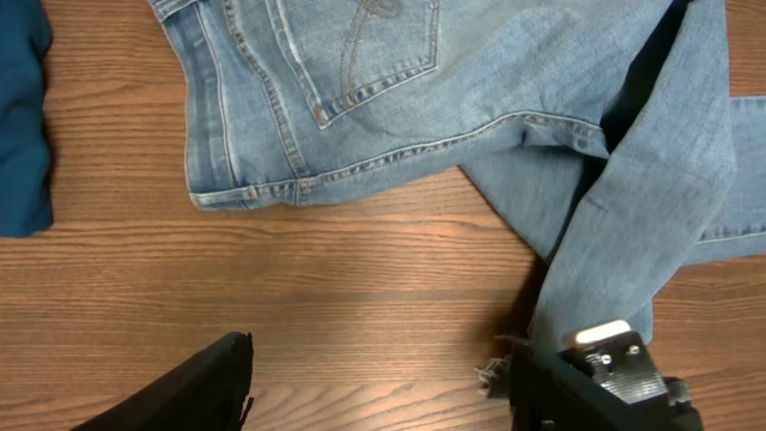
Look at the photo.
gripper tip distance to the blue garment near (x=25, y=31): 409 mm
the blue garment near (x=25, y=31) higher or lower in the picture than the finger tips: higher
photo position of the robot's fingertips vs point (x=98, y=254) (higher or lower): lower
